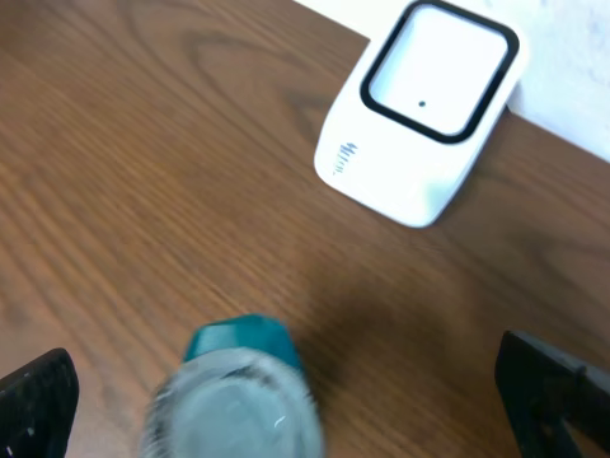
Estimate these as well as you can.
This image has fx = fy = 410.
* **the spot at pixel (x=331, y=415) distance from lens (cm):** 23
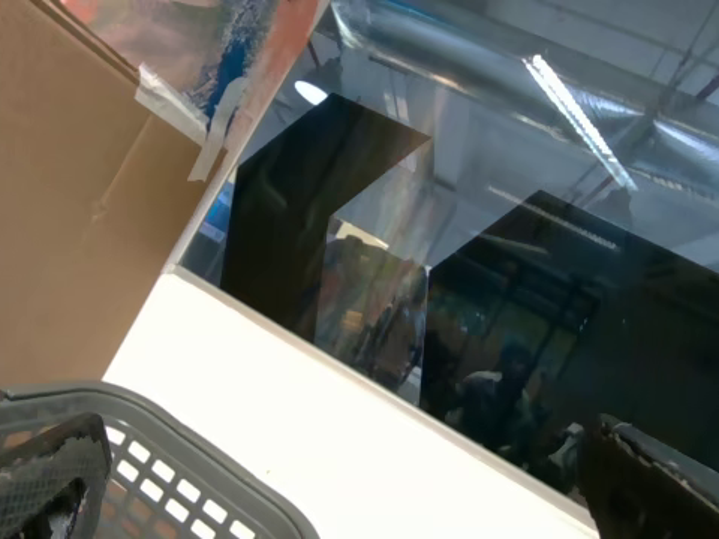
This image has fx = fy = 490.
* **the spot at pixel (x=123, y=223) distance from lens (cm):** 68
